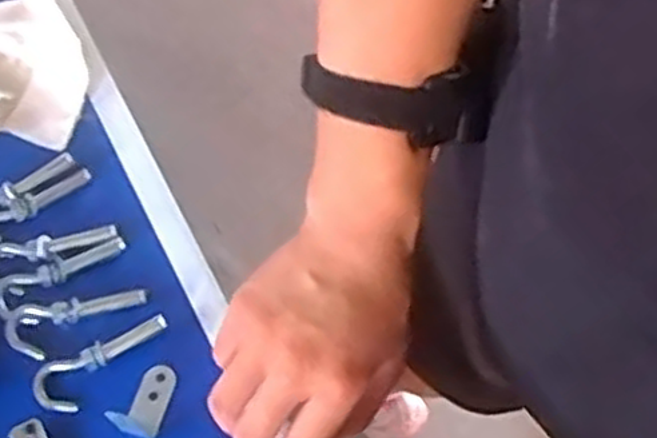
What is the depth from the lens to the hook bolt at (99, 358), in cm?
55.3
